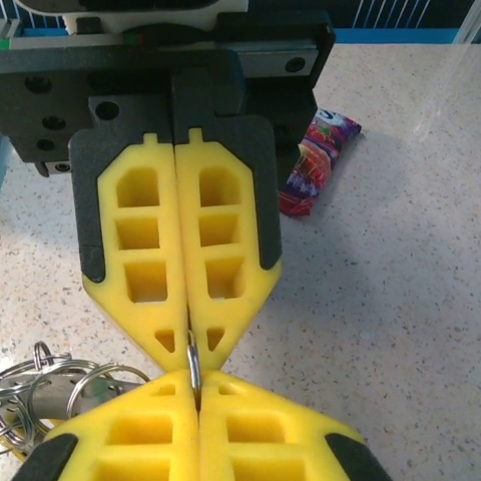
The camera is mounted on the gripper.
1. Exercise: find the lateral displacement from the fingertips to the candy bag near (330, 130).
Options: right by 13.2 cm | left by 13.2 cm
right by 13.2 cm
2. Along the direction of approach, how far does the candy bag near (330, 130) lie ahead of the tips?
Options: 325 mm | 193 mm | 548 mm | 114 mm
325 mm
